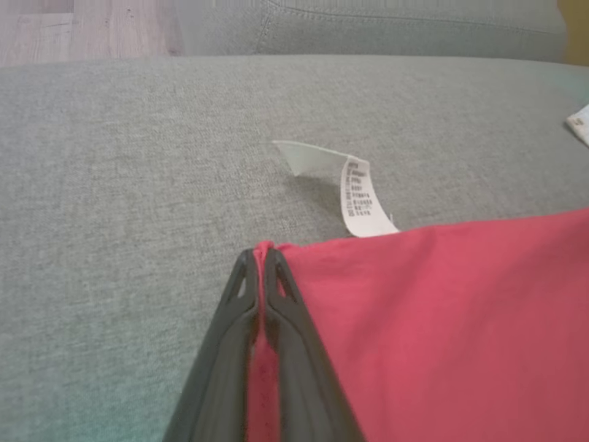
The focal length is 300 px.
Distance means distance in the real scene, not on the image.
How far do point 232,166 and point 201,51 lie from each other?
0.34 m

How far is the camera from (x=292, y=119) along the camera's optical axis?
163 millimetres

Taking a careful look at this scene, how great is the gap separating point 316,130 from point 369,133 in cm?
3.0

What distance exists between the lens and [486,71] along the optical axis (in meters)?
0.25

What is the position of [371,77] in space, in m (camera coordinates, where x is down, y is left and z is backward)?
(-0.095, -0.050, -0.209)

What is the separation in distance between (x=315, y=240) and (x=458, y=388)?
0.231 ft

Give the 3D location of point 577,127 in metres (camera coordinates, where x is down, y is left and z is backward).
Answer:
(-0.064, -0.194, -0.222)

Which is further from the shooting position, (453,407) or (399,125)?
(399,125)

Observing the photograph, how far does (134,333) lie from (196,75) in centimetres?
14.7

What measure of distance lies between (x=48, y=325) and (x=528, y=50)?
625 millimetres

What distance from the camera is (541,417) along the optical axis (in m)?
0.11

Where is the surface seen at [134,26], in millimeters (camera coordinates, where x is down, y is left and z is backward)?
(-509, 415, -749)

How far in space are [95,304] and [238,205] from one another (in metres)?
0.06

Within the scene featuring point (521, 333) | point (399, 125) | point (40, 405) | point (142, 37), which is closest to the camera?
point (40, 405)

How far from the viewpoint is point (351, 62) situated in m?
0.22

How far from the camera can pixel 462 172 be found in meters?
0.17

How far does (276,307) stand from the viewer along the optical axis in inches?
3.09

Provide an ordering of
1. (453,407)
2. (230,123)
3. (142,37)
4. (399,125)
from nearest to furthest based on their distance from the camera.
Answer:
(453,407) < (230,123) < (399,125) < (142,37)

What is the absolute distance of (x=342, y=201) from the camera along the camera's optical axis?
0.426 feet

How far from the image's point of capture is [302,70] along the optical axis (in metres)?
0.20

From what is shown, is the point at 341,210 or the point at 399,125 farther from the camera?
the point at 399,125

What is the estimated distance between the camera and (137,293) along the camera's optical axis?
3.80 inches
